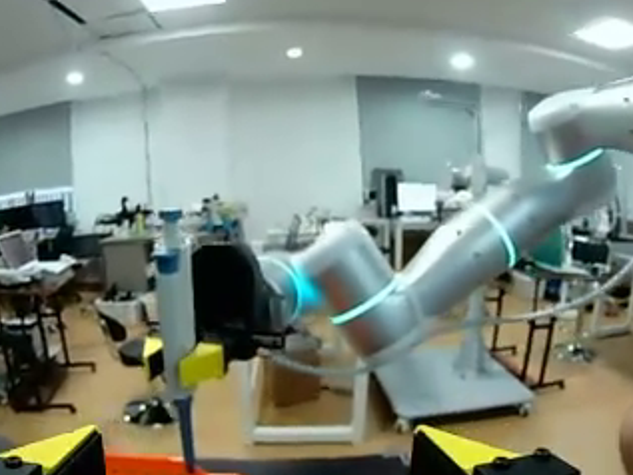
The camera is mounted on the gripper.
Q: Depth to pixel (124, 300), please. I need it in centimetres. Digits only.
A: 345.2
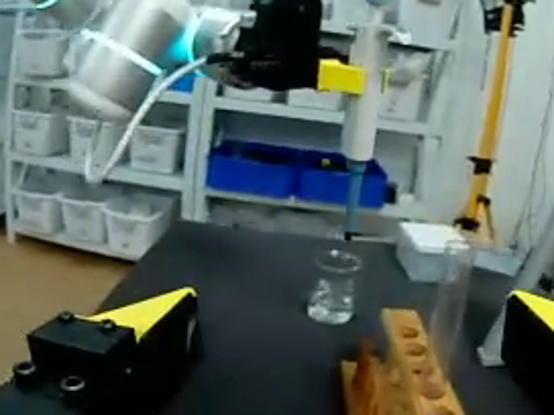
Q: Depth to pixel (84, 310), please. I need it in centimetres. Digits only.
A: 180.5
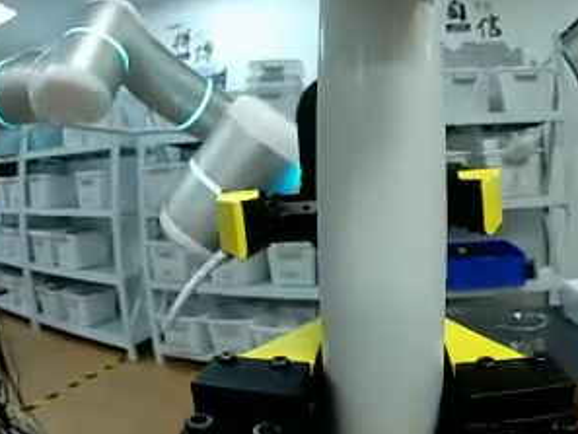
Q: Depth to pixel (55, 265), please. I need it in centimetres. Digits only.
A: 277.1
